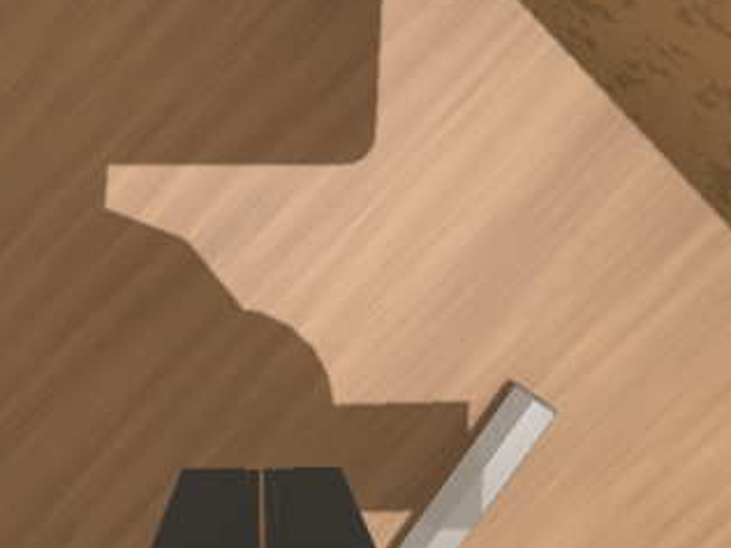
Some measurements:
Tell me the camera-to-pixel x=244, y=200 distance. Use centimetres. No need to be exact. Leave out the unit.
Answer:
13
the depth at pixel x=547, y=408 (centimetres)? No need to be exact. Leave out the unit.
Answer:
14
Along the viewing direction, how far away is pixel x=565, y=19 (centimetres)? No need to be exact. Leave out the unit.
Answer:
13
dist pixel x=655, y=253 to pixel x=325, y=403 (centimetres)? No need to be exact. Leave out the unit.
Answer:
5
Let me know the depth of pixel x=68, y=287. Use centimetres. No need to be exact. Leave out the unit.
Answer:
13
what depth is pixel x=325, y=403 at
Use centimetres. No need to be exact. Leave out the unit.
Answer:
14
